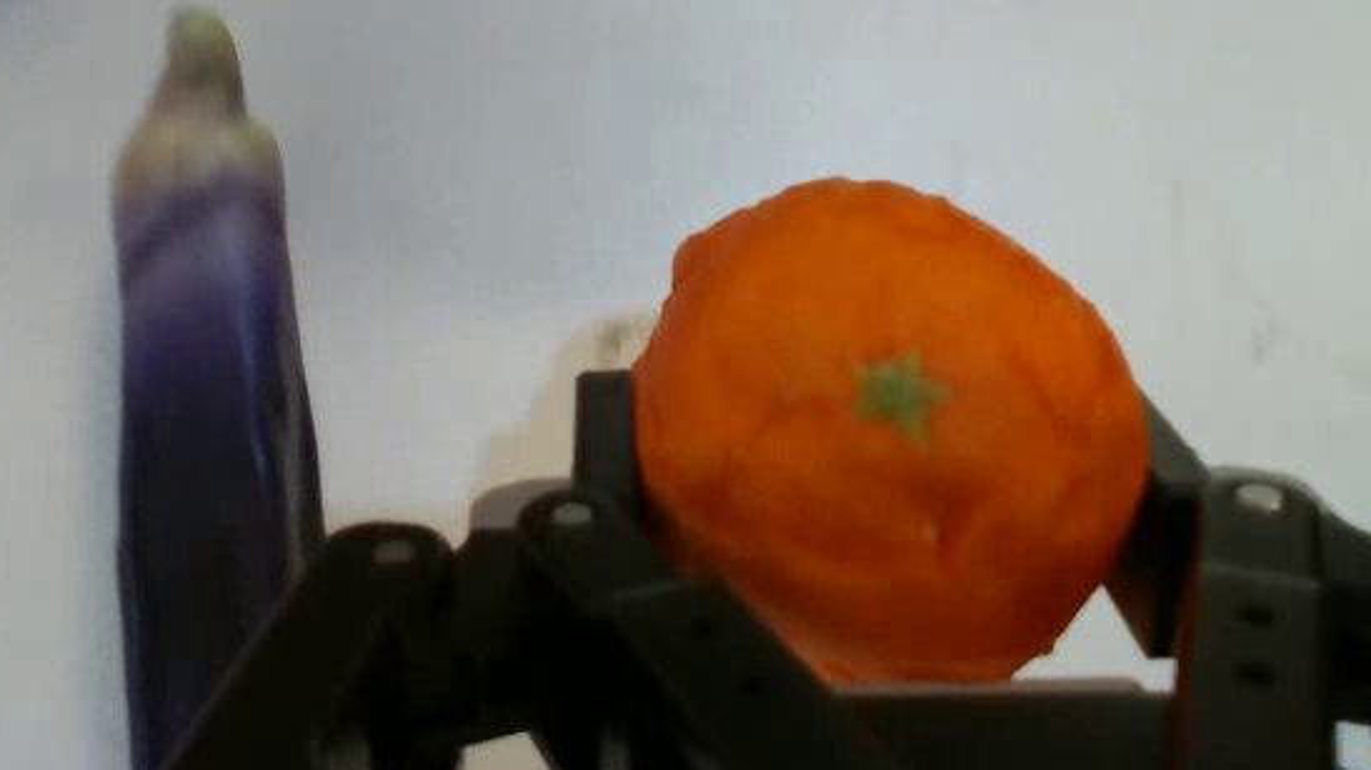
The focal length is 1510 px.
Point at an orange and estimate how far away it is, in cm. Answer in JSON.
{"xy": [896, 428], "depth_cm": 14.2}
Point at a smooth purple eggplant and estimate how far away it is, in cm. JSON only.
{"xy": [223, 528], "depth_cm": 25.7}
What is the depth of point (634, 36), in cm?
30.3
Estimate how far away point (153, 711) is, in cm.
25.6
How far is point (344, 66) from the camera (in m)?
0.30
